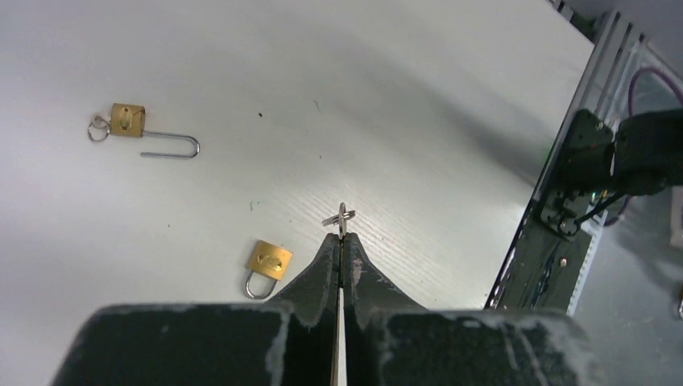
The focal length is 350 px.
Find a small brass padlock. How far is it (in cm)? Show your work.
Position in the image: (269, 261)
Edges: (248, 265), (281, 279)
Span in the image = sqrt((281 - 248)^2 + (279 - 265)^2) = 36 px
True span ≈ 3.7 cm
Depth = focal length * true span / span in the image = 350 * 3.7 / 36 = 36.0 cm
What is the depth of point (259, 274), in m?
0.36
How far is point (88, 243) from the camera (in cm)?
32.0
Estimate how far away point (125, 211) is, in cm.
33.2
